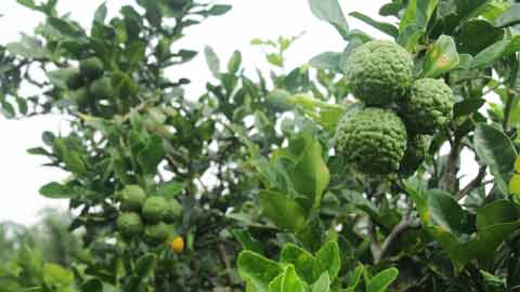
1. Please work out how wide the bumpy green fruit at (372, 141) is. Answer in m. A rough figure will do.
0.05 meters.
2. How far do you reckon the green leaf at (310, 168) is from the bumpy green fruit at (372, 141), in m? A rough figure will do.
0.06 meters.
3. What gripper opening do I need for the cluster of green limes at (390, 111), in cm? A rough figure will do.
8 centimeters.
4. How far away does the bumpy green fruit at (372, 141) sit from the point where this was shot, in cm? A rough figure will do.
80 centimeters.
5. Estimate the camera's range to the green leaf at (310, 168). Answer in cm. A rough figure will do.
84 centimeters.
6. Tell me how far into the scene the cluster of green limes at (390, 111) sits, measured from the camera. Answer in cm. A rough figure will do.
82 centimeters.
